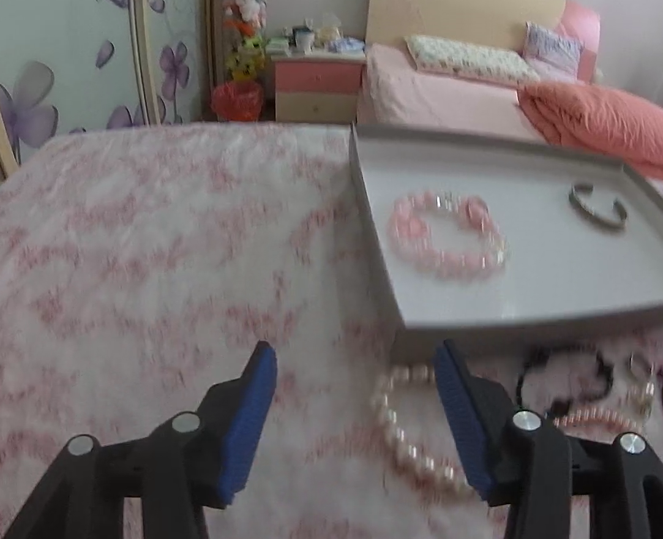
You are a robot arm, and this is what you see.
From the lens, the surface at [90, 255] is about 22.4 cm away.
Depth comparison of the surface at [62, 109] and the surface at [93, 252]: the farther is the surface at [62, 109].
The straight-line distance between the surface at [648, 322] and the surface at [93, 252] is 38.3 cm.
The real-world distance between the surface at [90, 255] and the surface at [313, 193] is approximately 17.3 cm.
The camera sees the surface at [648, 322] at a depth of 18.3 cm.
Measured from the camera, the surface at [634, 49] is 164.9 cm away.
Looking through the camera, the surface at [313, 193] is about 28.3 cm away.
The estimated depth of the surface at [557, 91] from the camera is 106.9 cm.
